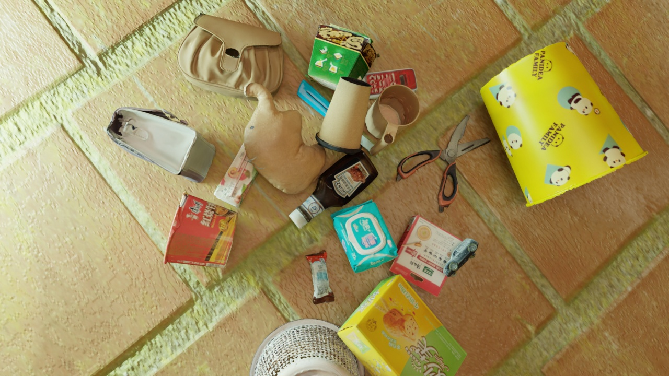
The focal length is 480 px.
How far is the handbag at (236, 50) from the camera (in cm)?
94.1
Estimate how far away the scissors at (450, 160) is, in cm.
101.0
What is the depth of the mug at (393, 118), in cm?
95.2
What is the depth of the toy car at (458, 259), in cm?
93.4
